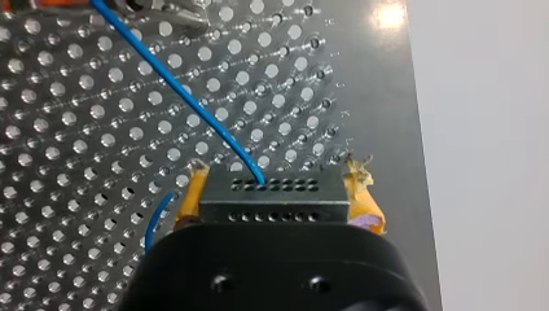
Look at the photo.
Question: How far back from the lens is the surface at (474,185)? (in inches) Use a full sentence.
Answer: The distance between the lens and the surface at (474,185) is 13.1 inches.

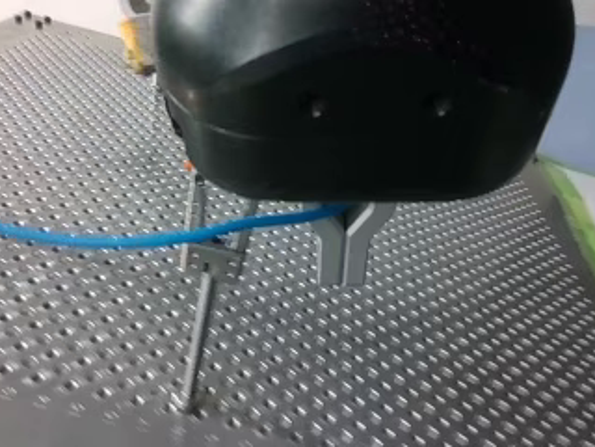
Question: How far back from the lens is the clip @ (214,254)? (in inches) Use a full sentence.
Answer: The distance between the lens and the clip @ (214,254) is 12.1 inches.

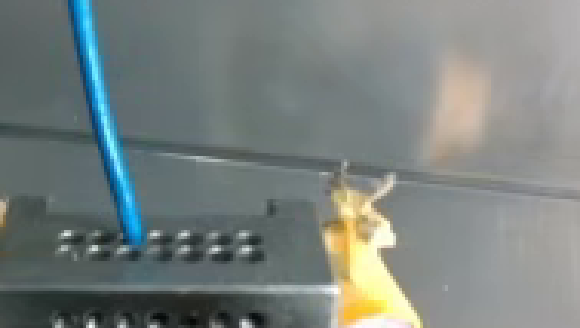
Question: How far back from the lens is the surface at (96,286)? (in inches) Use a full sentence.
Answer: The distance between the lens and the surface at (96,286) is 4.1 inches.

